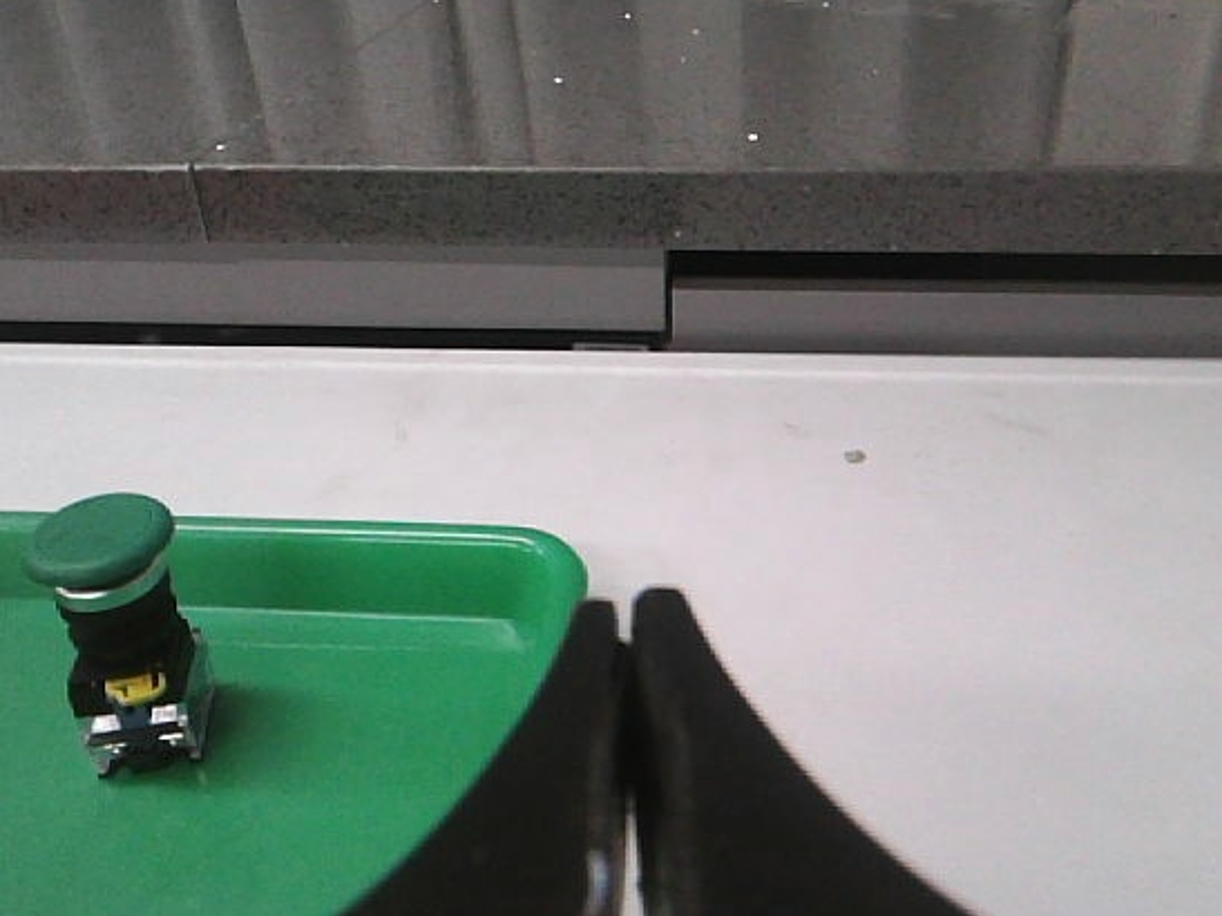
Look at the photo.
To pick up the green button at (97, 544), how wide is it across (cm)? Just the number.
3.5

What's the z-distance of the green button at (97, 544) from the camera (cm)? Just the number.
29.8

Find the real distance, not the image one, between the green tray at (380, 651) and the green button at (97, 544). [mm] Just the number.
107

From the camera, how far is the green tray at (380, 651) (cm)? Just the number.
37.2

